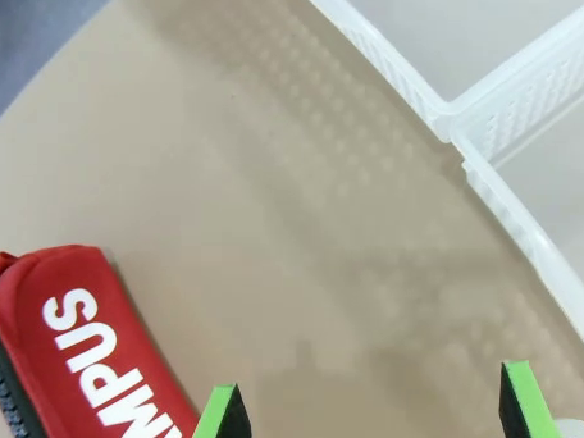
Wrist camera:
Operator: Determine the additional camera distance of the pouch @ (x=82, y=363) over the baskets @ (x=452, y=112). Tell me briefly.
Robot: Something like 2.4 in.
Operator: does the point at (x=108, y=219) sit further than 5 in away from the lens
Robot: yes
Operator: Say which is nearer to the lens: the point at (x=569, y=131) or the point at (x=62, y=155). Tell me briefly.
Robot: The point at (x=569, y=131) is nearer the lens.
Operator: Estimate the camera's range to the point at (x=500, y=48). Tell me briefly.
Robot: Roughly 9.9 in.
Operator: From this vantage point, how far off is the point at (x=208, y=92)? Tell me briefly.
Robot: Estimated at 12.0 in.
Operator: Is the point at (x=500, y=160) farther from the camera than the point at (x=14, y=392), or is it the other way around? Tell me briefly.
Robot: My answer is the point at (x=500, y=160).
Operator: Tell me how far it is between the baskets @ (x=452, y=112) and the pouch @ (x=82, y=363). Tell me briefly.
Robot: Best guess: 9.2 in.
